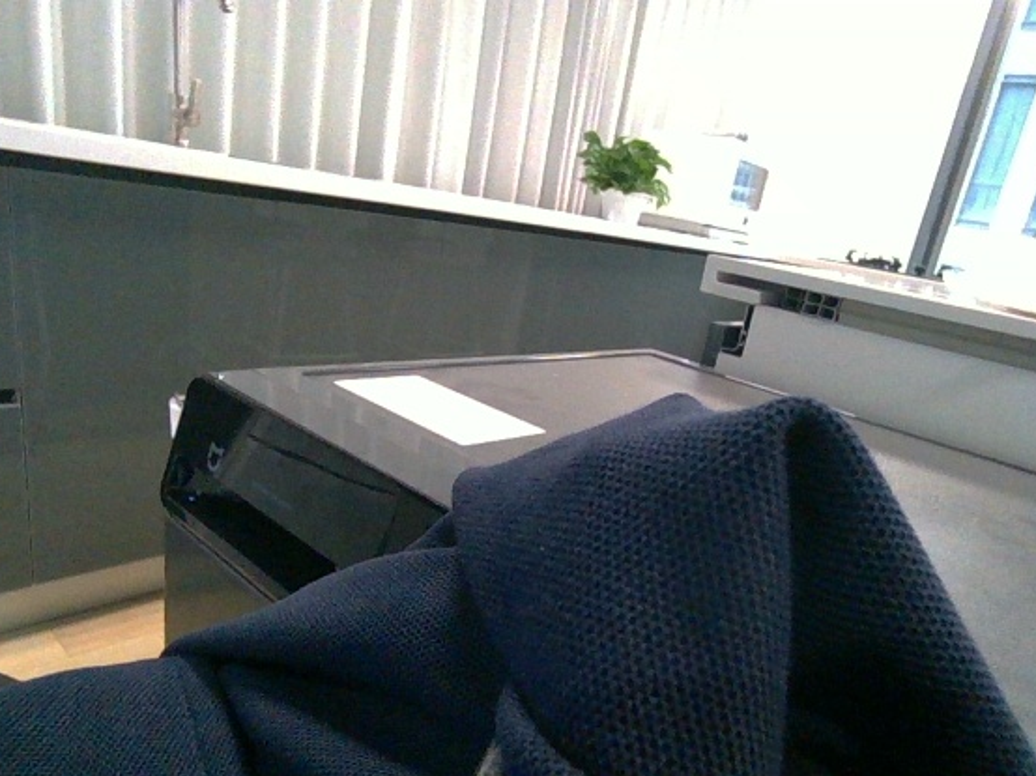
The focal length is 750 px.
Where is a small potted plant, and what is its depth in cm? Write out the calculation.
Pixel: (621, 172)
Edge pixels: (616, 221), (630, 138)
Apparent size = sqrt((630 - 616)^2 + (221 - 138)^2) = 84 px
True size: about 25.5 cm
Depth = focal length * true size / apparent size = 750 * 25.5 / 84 = 227.7 cm
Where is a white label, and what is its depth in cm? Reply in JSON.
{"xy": [447, 412], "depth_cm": 47.2}
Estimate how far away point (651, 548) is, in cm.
6.6
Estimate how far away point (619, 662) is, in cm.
6.4
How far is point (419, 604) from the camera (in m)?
0.098
